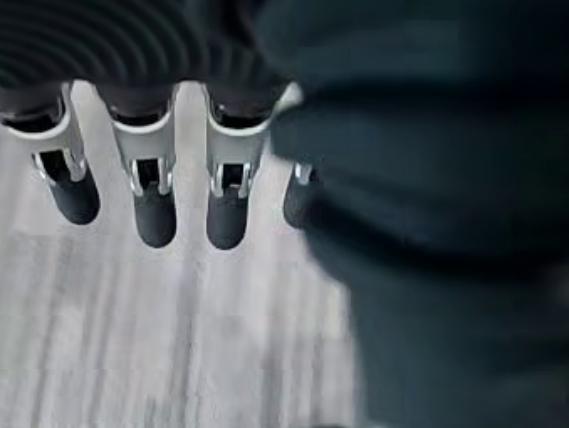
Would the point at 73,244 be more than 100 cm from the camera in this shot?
No.
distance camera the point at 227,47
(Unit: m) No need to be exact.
0.08 m.
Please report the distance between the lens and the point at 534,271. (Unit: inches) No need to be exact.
3 in.
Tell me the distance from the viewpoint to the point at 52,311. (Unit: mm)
535 mm.
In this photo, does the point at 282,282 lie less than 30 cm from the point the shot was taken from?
No.
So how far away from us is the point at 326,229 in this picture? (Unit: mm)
89 mm.
